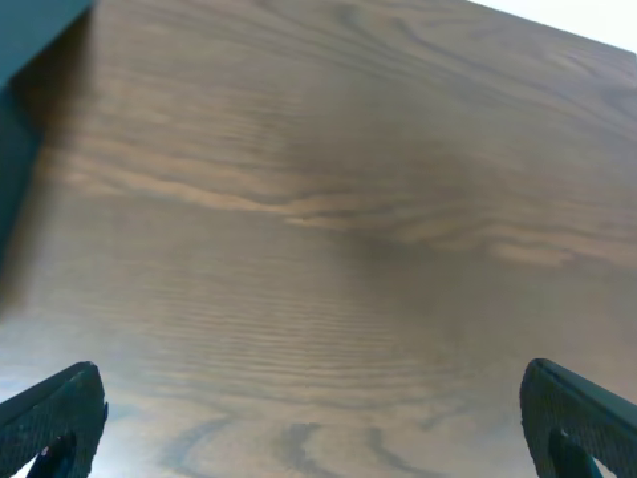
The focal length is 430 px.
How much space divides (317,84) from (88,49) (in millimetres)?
232

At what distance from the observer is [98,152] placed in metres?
0.385

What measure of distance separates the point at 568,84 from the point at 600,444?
2.088 feet

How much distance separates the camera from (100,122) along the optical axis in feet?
1.289

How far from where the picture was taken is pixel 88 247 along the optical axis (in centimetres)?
36.2

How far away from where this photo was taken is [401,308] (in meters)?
0.427

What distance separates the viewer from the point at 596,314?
492 mm

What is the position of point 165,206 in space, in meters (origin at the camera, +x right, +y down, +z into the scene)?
(-0.140, -0.030, 0.389)

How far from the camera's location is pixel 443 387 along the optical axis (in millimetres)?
418

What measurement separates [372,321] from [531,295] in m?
0.191

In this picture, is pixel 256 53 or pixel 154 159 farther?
pixel 256 53

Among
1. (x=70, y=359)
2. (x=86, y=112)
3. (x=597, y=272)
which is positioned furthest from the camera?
(x=597, y=272)

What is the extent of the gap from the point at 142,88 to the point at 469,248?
373 mm

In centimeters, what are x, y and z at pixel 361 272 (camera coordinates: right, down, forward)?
(4.2, 3.3, 42.5)

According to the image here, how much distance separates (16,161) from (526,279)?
50.3 centimetres

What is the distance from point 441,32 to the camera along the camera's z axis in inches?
21.36

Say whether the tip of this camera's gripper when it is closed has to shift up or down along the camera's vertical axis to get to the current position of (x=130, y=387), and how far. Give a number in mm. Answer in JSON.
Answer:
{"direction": "down", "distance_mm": 86}

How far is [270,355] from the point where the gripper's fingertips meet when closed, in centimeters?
29.7

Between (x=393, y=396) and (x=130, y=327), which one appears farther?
(x=393, y=396)

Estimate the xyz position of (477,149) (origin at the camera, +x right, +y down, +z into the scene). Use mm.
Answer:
(185, -105, 508)

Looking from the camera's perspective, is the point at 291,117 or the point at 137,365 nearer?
the point at 137,365

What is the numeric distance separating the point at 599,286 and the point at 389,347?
0.276 m

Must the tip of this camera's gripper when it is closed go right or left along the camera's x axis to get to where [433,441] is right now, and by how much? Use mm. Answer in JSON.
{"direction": "right", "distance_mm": 109}

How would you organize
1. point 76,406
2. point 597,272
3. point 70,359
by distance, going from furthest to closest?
point 597,272 → point 70,359 → point 76,406

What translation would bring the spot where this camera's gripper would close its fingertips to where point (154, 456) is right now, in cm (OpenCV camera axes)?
(-12.7, 13.7, 24.0)

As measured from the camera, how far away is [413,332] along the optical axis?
1.391ft

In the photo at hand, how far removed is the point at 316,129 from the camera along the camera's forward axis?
17.91 inches
